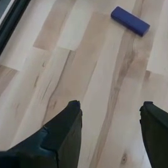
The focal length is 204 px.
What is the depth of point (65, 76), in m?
0.369
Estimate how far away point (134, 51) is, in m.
0.378
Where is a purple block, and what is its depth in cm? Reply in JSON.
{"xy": [130, 21], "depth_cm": 38.5}
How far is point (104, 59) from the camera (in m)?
0.376
